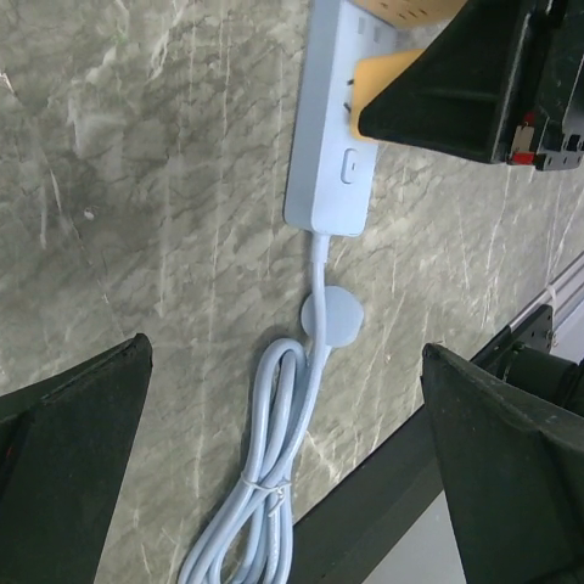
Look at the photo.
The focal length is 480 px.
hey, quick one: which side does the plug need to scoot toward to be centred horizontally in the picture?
Left.
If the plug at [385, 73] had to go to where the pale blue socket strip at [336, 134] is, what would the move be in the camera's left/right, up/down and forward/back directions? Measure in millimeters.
Left: 22 millimeters, down: 23 millimeters and forward: 21 millimeters.
